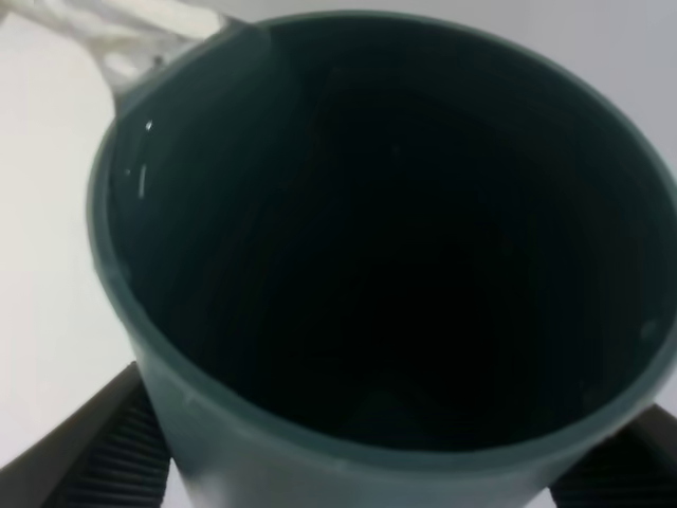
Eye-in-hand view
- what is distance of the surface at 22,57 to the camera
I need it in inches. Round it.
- Depth: 8in.
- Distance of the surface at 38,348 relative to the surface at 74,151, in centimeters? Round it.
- approx 8cm
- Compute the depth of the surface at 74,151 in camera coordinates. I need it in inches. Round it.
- The depth is 9in.
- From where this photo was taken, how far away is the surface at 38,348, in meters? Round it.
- The surface at 38,348 sits about 0.25m away.
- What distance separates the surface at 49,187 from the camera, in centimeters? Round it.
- Somewhere near 24cm.
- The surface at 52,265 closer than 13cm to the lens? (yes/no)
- no
